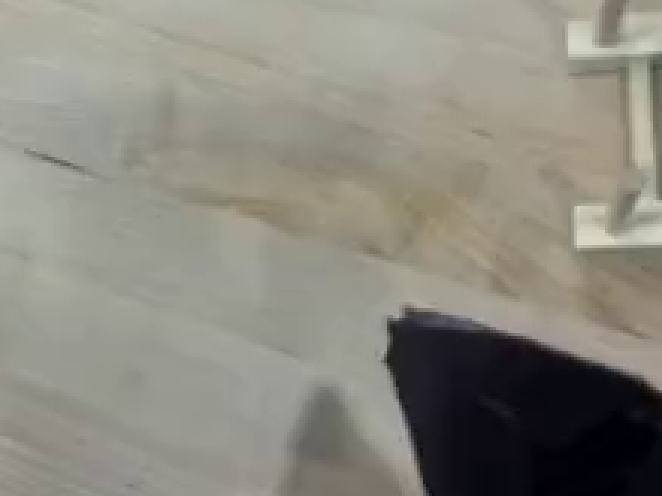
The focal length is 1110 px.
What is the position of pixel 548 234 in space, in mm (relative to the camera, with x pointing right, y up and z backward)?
(77, 5, -420)

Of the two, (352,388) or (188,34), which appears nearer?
(352,388)

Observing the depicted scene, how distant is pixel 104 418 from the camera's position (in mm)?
432

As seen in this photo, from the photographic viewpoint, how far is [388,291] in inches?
16.70

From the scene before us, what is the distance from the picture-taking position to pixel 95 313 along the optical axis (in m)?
0.44

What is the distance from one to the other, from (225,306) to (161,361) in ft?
0.11

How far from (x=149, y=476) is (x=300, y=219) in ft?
0.38

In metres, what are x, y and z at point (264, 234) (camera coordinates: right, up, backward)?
(-0.027, 0.005, -0.436)

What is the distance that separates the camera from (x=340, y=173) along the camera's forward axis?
436mm

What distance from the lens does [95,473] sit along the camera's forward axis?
1.405ft

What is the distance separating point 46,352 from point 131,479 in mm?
63

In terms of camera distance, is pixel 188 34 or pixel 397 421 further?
pixel 188 34

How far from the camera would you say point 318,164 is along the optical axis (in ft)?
1.44

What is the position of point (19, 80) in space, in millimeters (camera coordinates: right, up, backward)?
(-135, 73, -466)

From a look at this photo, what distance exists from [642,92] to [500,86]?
0.163ft

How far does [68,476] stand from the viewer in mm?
430

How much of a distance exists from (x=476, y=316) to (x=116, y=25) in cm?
19.2

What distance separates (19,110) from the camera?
464 mm

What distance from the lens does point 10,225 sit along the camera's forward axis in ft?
1.49

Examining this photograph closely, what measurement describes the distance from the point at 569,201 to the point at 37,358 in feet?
0.70

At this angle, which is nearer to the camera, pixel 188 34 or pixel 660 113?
pixel 660 113
